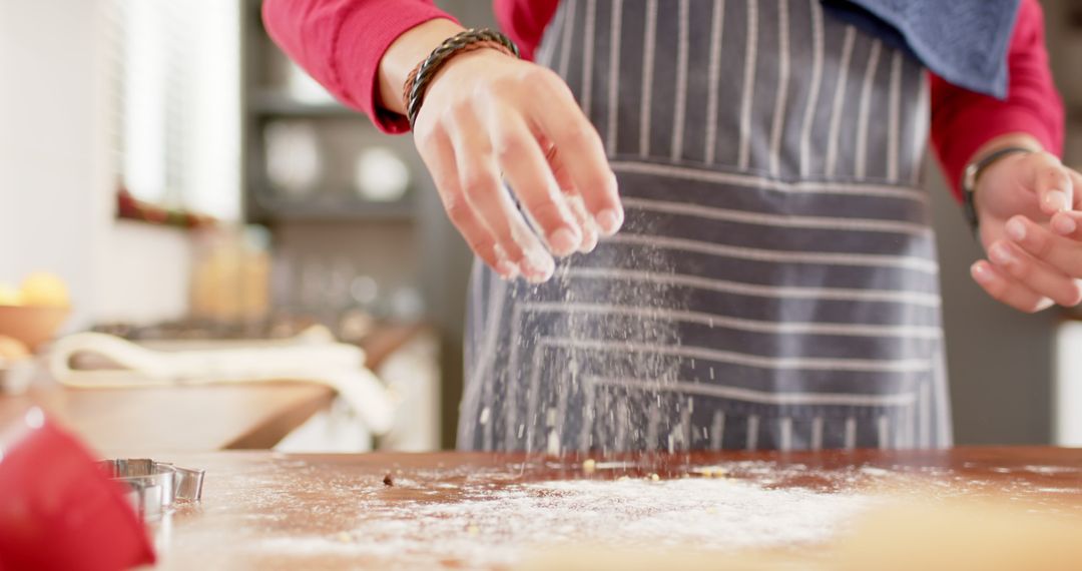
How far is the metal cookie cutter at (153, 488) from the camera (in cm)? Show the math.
Edge pixels: (106, 471), (205, 472)
True size across the view ≈ 6.3 cm
Size in the image = √((205 - 106)² + (472 - 471)²) = 99 px
Focal length ≈ 990 px
Depth = focal length · true size / size in the image = 990 · 6.3 / 99 = 63.0 cm
